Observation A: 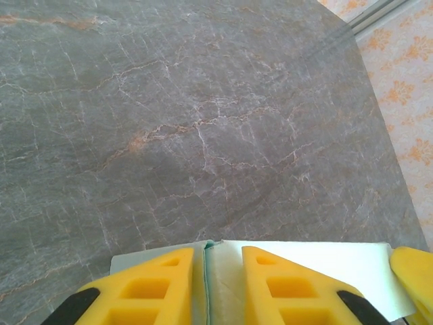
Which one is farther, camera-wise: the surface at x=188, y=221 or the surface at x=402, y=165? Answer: The surface at x=402, y=165
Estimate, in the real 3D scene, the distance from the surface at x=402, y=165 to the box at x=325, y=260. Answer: 56.9 cm
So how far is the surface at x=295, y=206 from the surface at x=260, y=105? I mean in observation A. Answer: 12.1 cm
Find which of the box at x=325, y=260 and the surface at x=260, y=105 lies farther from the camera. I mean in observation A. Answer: The surface at x=260, y=105
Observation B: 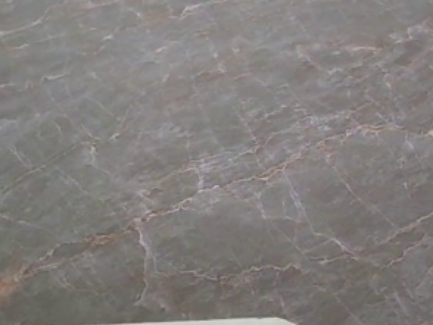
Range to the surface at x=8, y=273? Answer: 25.8 cm
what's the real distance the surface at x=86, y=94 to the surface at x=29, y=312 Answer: 13.5 cm
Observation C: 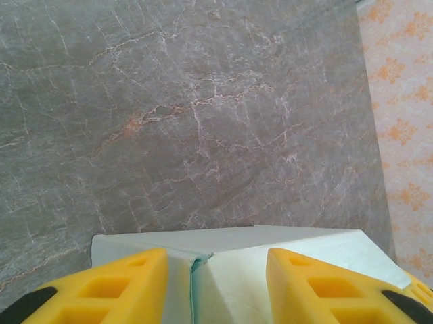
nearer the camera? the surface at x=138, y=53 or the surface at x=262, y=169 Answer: The surface at x=138, y=53
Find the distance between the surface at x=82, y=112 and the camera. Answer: 17.0 cm
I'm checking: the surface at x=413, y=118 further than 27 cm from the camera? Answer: Yes
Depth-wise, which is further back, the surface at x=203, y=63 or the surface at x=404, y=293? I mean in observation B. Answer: The surface at x=203, y=63
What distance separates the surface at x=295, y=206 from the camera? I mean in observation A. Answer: 29.2 cm
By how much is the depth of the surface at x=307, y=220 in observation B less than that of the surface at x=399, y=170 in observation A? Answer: 28.3 cm
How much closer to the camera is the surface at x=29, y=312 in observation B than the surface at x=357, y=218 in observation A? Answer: 12.7 cm
